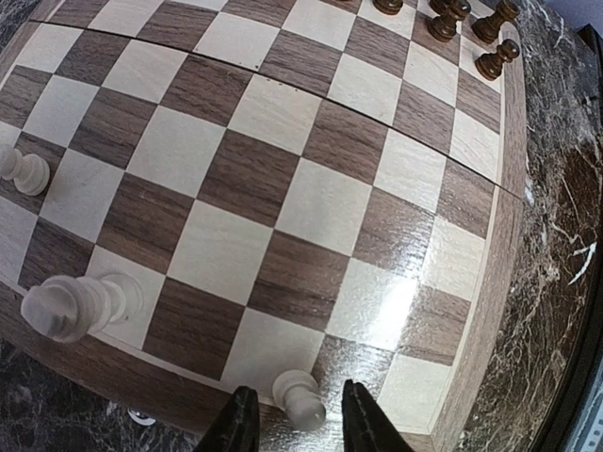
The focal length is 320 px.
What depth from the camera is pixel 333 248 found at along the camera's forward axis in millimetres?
119

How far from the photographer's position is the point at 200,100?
0.119 meters

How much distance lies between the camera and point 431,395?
11.7 cm

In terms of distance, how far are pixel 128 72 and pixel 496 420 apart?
0.888ft

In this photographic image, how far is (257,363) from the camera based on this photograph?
4.29 inches

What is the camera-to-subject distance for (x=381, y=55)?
13.6 cm

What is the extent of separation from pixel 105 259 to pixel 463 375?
6.11 inches

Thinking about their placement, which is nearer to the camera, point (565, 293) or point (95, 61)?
point (95, 61)

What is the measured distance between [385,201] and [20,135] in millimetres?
162

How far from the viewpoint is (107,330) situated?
102 millimetres

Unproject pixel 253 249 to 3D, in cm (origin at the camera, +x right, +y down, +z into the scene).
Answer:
(-1.4, 0.8, 11.4)

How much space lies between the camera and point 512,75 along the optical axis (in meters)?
0.153

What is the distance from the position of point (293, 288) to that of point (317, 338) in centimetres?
2.1

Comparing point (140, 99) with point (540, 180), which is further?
point (540, 180)

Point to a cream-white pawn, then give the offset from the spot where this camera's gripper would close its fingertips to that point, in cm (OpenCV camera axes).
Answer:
(300, 398), offset (0.0, 0.4, 0.6)

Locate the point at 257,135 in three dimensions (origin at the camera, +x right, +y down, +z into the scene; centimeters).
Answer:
(-1.4, -3.5, 12.0)

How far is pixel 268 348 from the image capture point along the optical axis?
4.34 inches
